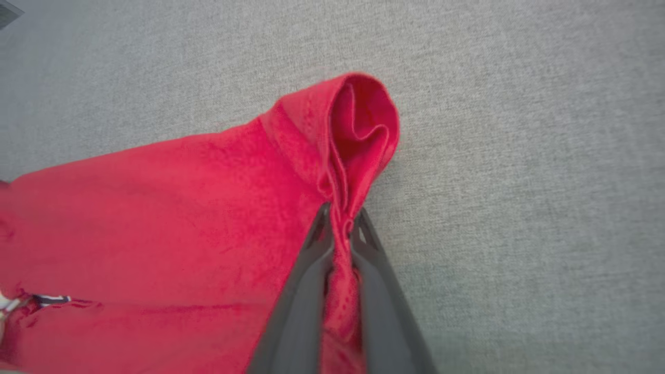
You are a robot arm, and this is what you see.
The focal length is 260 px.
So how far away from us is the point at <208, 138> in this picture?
~15.2 centimeters
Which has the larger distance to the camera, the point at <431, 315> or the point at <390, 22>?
the point at <390, 22>
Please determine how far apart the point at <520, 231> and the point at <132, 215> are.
~21.2 centimeters
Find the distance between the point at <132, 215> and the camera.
~15.6 centimeters
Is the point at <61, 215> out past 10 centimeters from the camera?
yep
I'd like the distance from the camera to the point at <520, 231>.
~11.0 centimeters
